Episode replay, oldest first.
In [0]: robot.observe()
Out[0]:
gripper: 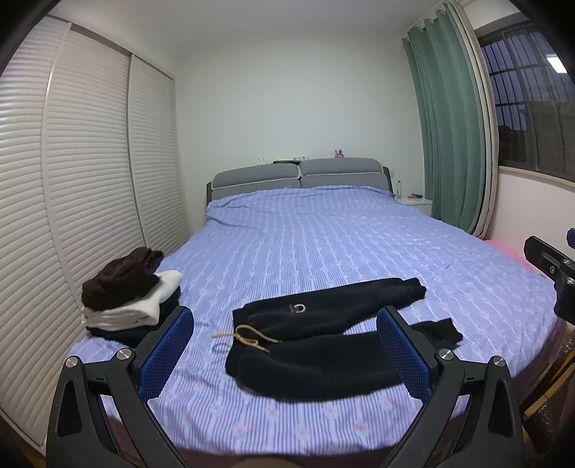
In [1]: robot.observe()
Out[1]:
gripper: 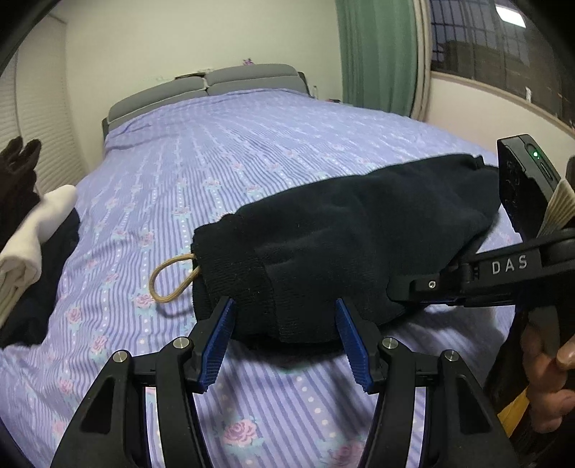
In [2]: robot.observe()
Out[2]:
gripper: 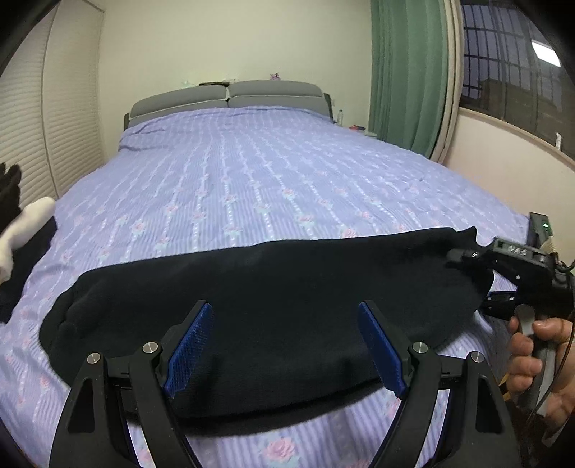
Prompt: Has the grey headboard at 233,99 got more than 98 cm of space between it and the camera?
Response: Yes

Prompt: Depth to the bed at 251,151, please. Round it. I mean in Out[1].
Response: Roughly 40 cm

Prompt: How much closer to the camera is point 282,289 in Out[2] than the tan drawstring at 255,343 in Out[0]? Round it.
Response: 24 cm

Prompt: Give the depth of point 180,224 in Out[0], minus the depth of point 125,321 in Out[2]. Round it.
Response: 212 cm

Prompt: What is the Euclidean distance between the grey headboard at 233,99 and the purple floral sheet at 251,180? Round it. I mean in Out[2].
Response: Roughly 157 cm

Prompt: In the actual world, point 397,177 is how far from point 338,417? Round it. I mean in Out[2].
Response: Roughly 54 cm

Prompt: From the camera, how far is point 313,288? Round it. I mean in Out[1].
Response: Roughly 13 cm

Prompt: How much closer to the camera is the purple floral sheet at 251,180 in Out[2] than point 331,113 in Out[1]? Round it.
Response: 36 cm

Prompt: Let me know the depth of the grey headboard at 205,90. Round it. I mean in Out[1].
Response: Roughly 141 cm

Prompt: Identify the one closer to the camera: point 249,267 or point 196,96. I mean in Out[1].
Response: Point 249,267

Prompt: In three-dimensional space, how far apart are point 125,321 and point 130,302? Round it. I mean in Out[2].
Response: Roughly 2 cm

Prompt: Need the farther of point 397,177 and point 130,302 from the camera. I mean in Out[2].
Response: Point 397,177

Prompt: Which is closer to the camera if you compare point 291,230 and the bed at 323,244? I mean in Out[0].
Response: The bed at 323,244

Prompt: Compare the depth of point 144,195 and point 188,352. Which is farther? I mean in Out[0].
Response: Point 144,195

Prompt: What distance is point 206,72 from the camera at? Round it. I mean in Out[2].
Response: Roughly 146 cm

